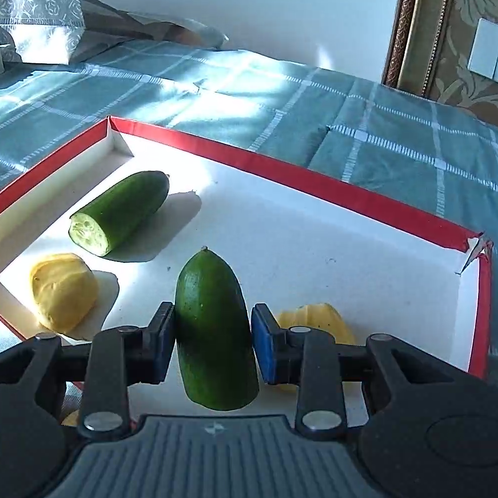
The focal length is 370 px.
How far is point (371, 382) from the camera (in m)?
0.076
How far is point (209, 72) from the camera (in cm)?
46.7
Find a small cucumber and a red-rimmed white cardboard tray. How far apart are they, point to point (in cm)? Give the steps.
Small cucumber: at (112, 215), depth ≈ 22.2 cm
Red-rimmed white cardboard tray: at (301, 235), depth ≈ 24.8 cm
Gap across the image ≈ 12.1 cm
Depth gap = 24.8 - 22.2 = 2.6 cm
Straight-line distance = sqrt(gap across the image^2 + depth gap^2) = sqrt(12.1^2 + 2.6^2) = 12.4 cm
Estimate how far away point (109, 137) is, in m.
0.316
